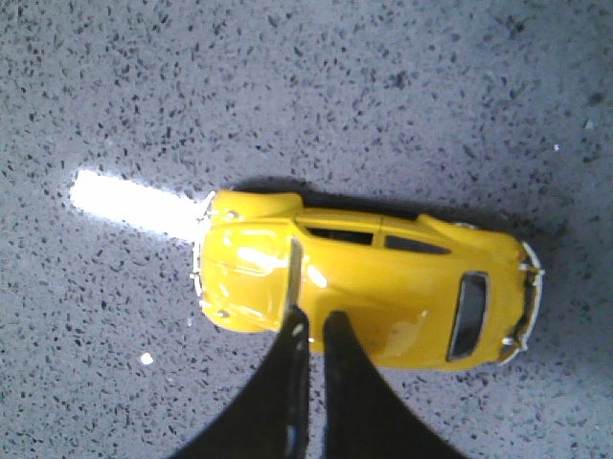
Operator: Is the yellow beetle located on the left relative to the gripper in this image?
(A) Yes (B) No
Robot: B
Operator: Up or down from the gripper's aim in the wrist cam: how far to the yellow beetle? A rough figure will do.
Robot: Up by 6 mm.
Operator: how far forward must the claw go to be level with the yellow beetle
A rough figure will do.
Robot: 15 mm.
